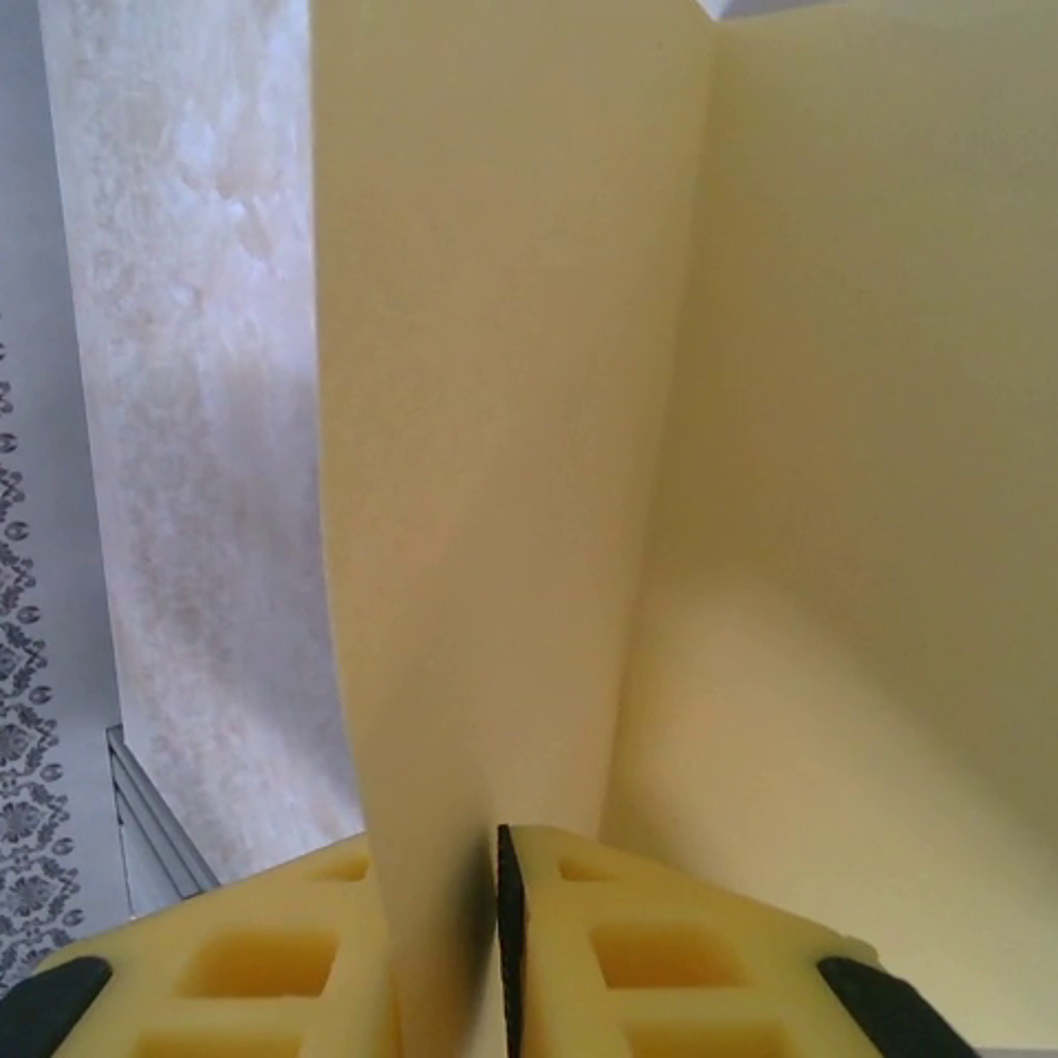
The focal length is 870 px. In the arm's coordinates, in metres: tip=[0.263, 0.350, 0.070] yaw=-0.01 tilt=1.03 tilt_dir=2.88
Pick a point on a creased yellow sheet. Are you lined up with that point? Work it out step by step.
Creased yellow sheet: pixel (893, 721)
Where the gripper would land, going straight down: (471, 864)
Error right in the picture ≈ 0.012 m
Error up in the picture ≈ 0.006 m
Picture right, in the arm's axes = (cos(yaw), sin(yaw)) = (cos(-0.01), sin(-0.01)) = (1.000, -0.010)
Picture up, in the arm's axes = (-sin(yaw), cos(yaw)) = (0.010, 1.000)
Move = error right × picture right + error up × picture up = 0.012 × (1.000, -0.010) + 0.006 × (0.010, 1.000) = (0.012, 0.006) m
Goal = tip + move = (0.263, 0.350) + (0.012, 0.006) = (0.275, 0.356) m
Distance to move = √(0.012² + 0.006²) = 0.013 m
Lined up (within 0.02 m)? 0.013 < 0.02, so yes
